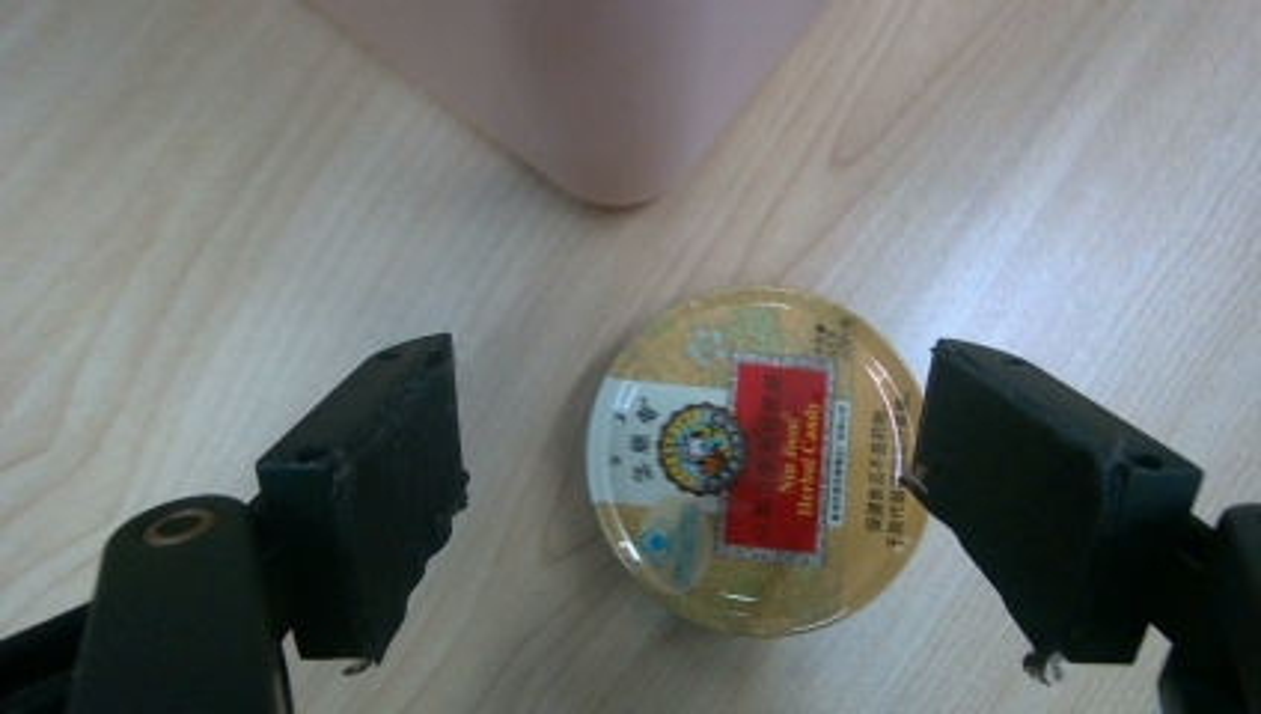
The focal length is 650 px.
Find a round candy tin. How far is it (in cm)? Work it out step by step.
Position in the image: (759, 459)
Edges: (758, 290), (758, 635)
Size in the image = 635 - 290 = 345 px
Real size: about 6.8 cm
Distance = focal length * real size / size in the image = 650 * 6.8 / 345 = 12.8 cm
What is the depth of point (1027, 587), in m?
0.076
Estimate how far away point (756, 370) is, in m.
0.131
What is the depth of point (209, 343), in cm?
16.1
